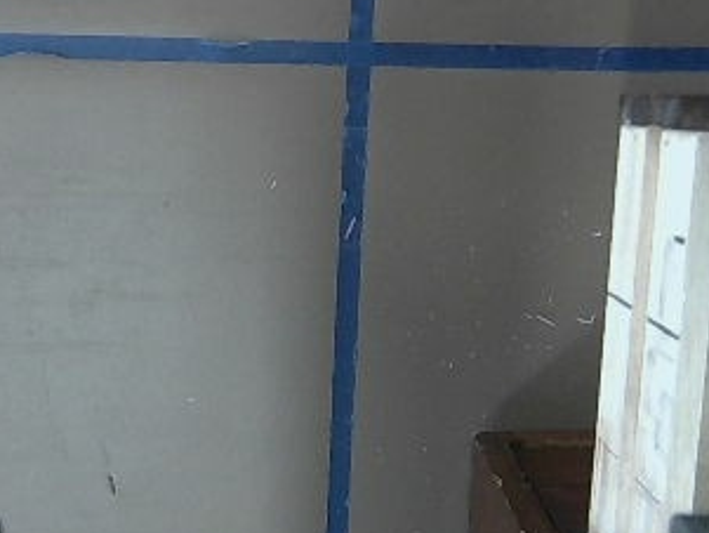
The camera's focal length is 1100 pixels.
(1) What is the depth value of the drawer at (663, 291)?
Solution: Close to 0.322 metres.
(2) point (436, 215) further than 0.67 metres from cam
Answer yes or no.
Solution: No
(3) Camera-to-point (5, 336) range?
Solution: I'd say 0.465 metres.
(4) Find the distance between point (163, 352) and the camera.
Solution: I'd say 0.472 metres.
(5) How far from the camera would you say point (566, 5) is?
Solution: Roughly 0.452 metres.
